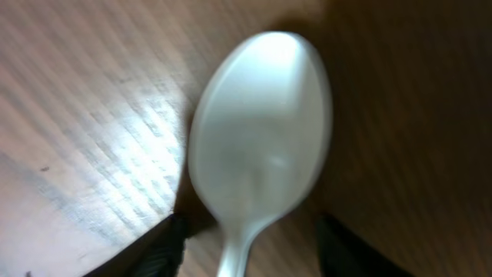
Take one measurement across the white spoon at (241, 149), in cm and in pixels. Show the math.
True span ≈ 4.0 cm
Opposite edges: (191, 131), (317, 177)
Span in the image = √((317 - 191)² + (177 - 131)²) = 134 px
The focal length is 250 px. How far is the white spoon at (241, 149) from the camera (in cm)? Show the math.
Distance = focal length · true span / span in the image = 250 · 4.0 / 134 = 7.5 cm
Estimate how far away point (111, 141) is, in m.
0.083
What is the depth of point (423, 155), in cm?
8.4
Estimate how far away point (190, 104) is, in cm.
7.8
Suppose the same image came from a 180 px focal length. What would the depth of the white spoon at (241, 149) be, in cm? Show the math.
Distance = focal length · true span / span in the image = 180 · 4.0 / 134 = 5.4 cm
